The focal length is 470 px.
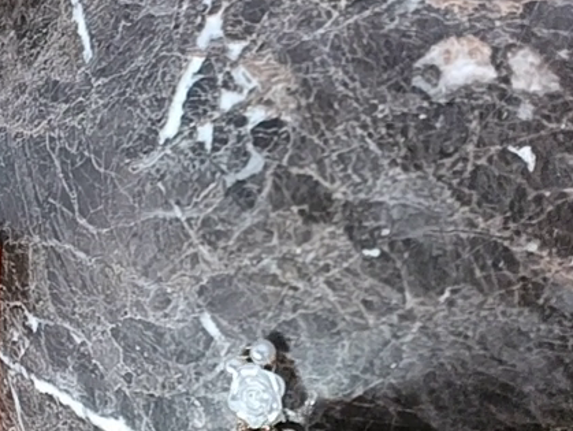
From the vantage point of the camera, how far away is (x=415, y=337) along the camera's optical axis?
8.7 cm

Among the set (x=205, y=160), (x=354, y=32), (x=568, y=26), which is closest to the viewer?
(x=568, y=26)

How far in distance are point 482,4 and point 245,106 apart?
59 mm

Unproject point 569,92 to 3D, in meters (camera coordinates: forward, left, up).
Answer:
(0.073, -0.052, 0.023)

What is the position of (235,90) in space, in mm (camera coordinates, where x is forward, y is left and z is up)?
(113, 13, 31)

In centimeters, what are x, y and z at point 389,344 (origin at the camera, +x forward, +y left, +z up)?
(9.0, -2.0, -2.6)

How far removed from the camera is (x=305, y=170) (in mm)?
102

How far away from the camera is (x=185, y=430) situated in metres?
0.117

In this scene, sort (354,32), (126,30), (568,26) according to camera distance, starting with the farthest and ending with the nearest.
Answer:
(126,30), (354,32), (568,26)

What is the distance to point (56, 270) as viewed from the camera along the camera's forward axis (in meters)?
0.153

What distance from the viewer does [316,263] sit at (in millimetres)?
99

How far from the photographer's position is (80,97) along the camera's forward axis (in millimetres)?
150

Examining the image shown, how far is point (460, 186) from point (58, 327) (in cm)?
14.0

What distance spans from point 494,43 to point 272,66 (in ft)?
0.168

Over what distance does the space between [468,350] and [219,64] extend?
0.294 feet

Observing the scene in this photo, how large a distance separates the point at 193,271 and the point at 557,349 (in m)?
0.086

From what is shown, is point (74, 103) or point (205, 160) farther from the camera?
point (74, 103)

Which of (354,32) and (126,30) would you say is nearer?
(354,32)

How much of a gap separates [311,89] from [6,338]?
0.553 ft

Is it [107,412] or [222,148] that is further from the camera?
[107,412]

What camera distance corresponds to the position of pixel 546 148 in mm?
76

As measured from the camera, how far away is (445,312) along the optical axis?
0.084 metres

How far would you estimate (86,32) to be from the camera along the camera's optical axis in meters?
0.152
